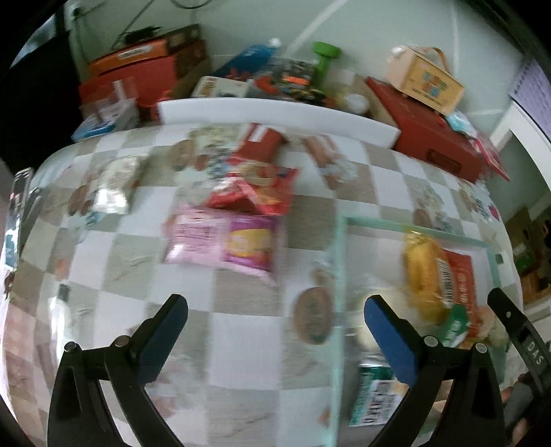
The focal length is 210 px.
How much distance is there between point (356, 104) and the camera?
32.6 cm

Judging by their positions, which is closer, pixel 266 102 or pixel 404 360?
pixel 404 360

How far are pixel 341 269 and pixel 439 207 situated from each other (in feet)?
0.768

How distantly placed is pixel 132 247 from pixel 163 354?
0.154 metres

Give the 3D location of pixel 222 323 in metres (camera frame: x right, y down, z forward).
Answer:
(-0.044, 0.073, 0.166)

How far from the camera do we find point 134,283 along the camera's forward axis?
168 millimetres

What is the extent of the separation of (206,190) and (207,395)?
20.6 centimetres

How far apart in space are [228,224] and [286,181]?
0.222 ft

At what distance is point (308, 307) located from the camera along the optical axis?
0.180 m

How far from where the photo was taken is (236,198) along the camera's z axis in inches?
7.45

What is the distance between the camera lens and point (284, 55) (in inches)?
16.16

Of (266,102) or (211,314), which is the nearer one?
(211,314)

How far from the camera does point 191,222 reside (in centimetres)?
16.9

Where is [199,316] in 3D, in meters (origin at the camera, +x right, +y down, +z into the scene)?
(-0.064, 0.069, 0.165)

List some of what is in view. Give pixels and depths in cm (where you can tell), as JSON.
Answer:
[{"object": "clear bin", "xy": [339, 275]}, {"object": "pink packet", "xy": [224, 244], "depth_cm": 16.2}]

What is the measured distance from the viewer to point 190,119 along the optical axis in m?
0.282

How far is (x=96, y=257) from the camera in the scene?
171 millimetres

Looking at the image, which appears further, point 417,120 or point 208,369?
point 417,120
